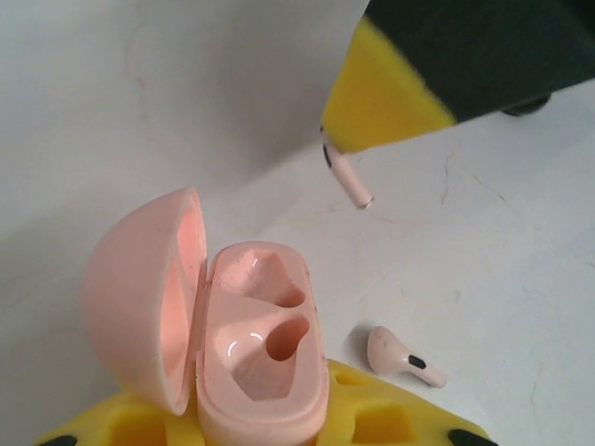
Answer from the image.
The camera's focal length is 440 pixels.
Tell me if the pink charging case would slide into a 20 mm opening without touching the sides. Answer yes or no. -> no
